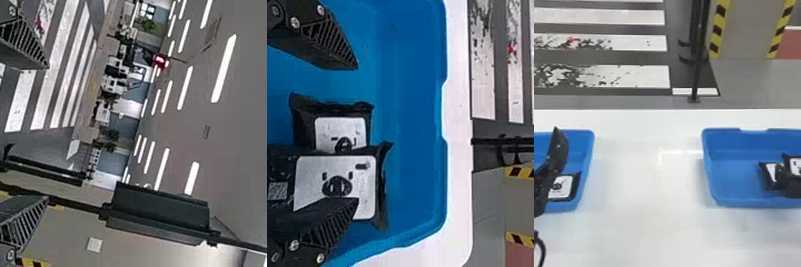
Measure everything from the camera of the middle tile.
**Question:** Tell which is farther away: the spot at column 425, row 28 or the spot at column 489, row 34.
**Answer:** The spot at column 489, row 34

**Question:** Give me the depth of the spot at column 520, row 237. Measure in metres.
**Answer:** 2.085m

**Question:** Depth check: which is nearer the camera, the spot at column 455, row 123 or the spot at column 522, row 102?
**Answer:** The spot at column 455, row 123

**Question:** What distance separates the spot at column 421, row 255 from the camera, in metres?
**Answer:** 0.394m

**Question:** What's the 3D distance the spot at column 462, row 16 to the spot at column 522, row 102, in metres?
**Answer:** 2.518m

